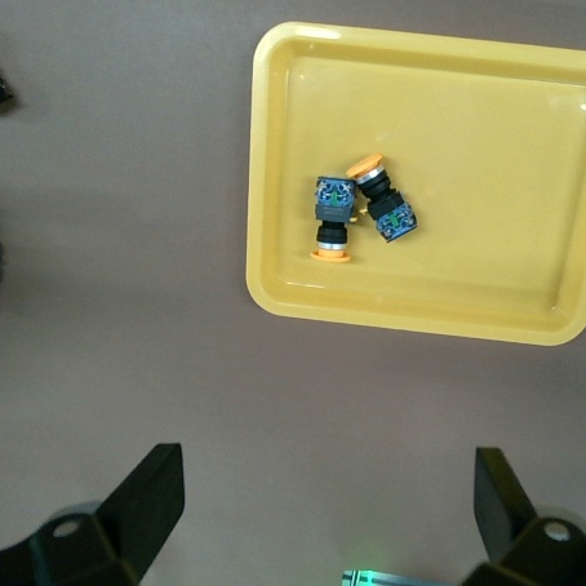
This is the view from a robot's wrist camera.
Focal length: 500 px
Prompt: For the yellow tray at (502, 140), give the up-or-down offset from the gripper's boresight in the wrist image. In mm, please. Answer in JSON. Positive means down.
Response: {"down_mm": -152}

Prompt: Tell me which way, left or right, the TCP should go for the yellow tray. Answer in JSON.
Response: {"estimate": "right"}

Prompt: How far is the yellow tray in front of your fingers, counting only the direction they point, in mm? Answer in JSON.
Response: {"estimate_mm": 316}

